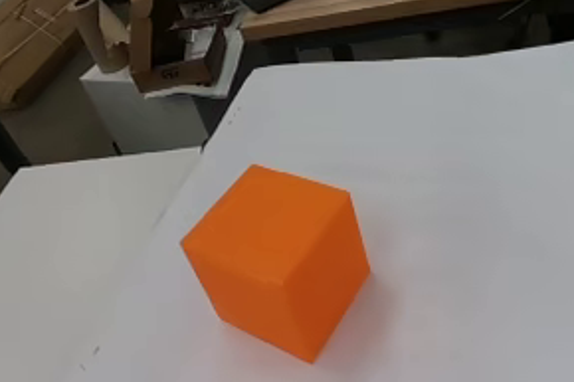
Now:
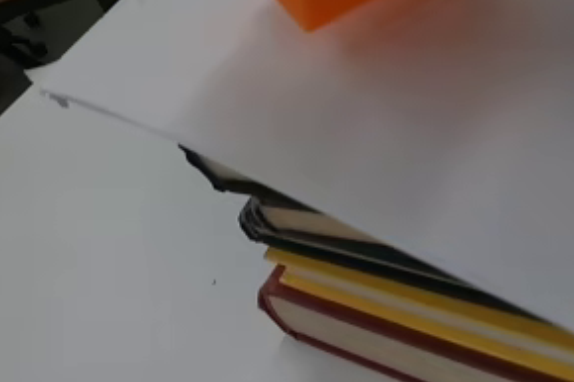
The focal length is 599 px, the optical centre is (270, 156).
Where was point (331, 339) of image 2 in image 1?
out of view
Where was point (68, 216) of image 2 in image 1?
out of view
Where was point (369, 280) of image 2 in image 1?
out of view
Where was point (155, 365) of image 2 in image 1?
out of view
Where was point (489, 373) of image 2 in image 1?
out of view
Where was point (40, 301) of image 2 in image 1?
out of view
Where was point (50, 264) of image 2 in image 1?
out of view
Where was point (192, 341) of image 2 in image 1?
out of view
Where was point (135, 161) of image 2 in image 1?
out of view
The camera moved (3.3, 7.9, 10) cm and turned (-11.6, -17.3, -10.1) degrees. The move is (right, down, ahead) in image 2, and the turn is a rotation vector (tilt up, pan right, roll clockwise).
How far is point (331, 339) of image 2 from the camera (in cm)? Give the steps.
In image 1: out of view, so can't triangulate
Depth by eye ~ 26.1 cm
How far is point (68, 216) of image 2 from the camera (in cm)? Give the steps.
In image 1: out of view, so can't triangulate
Depth by eye ~ 41.3 cm
